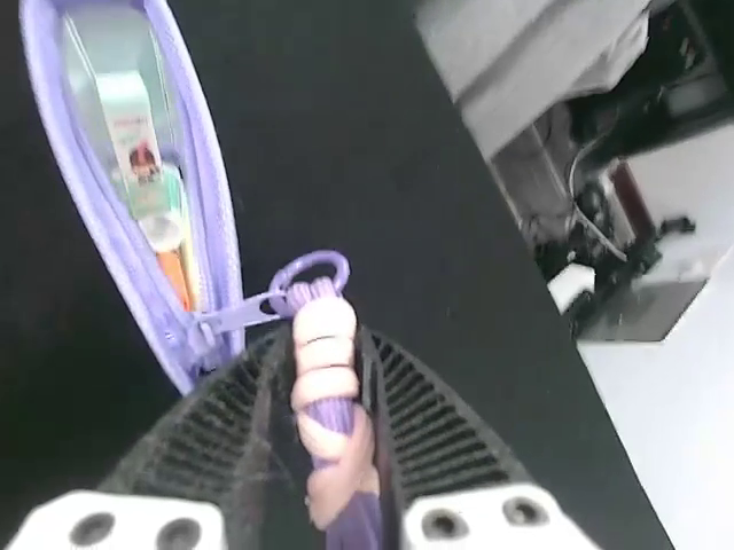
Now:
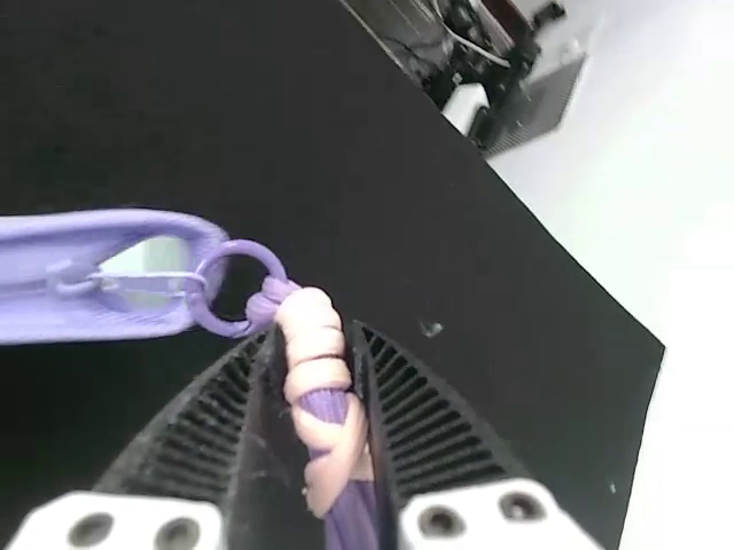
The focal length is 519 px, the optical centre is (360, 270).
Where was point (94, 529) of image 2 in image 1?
on the gripper
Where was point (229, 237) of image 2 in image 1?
hidden
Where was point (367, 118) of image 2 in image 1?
[501, 311]
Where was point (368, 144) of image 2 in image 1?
[495, 334]
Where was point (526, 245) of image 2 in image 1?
[611, 474]
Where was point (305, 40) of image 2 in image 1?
[471, 232]
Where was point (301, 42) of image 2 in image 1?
[466, 233]
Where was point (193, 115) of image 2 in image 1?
[363, 271]
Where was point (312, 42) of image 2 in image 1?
[476, 235]
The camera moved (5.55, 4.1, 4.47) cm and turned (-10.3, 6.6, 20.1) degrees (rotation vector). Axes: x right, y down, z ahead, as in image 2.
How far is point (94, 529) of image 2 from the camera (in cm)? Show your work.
Match in image 1: it moves with the camera, so can't triangulate
Depth ≈ 7.5 cm
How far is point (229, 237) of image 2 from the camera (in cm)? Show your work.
Match in image 1: hidden, so can't triangulate
Depth ≈ 34.3 cm
